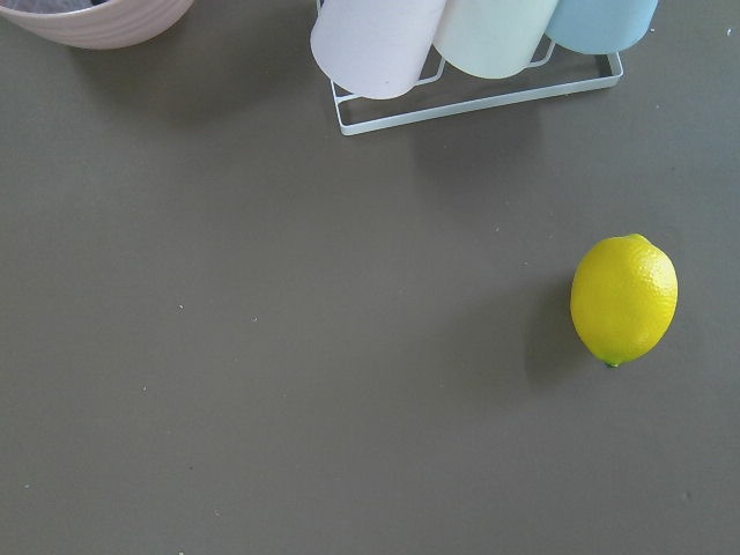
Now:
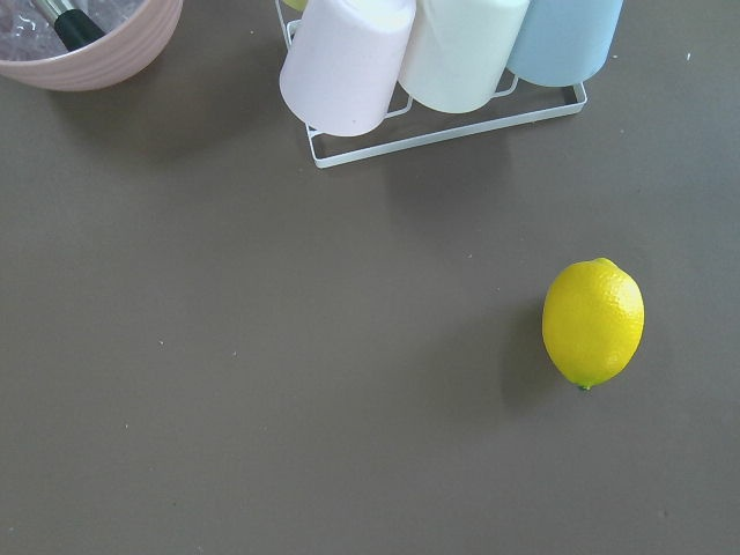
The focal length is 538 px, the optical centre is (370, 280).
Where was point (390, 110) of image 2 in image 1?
[421, 76]
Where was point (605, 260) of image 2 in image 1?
[638, 236]
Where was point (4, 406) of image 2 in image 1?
[21, 367]
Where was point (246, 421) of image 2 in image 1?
[265, 389]
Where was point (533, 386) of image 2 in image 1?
[558, 363]
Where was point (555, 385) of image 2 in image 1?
[581, 363]
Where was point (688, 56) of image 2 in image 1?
[728, 31]
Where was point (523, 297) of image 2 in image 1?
[550, 273]
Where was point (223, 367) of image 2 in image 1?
[243, 334]
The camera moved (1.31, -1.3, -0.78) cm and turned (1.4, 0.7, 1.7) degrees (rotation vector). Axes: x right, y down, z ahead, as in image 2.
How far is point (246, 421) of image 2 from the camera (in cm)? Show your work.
Same point in image 1: (265, 389)
Lens distortion: small
Corrected for the turn = (265, 389) rotated by (-1.4, -0.7, -1.7) degrees = (261, 406)
Shift in x = 261 − 246 = 15 px
Pixels from centre = 261 − 370 = -109 px
Depth = (focal length × move right − pixels from centre × move ahead) / shift = (538 × 1.31 − (-109) × (-0.78)) / 15 = (704.78 − 85.02) / 15 = 619.76 / 15 = 41.3 cm
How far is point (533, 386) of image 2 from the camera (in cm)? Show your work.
Same point in image 1: (558, 363)
Lens distortion: small
Corrected for the turn = (558, 363) rotated by (-1.4, -0.7, -1.7) degrees = (554, 371)
Shift in x = 554 − 533 = 21 px
Pixels from centre = 554 − 370 = 184 px
Depth = (focal length × move right − pixels from centre × move ahead) / shift = (538 × 1.31 − 184 × (-0.78)) / 21 = (704.78 − (-143.52)) / 21 = 848.3 / 21 = 40.4 cm
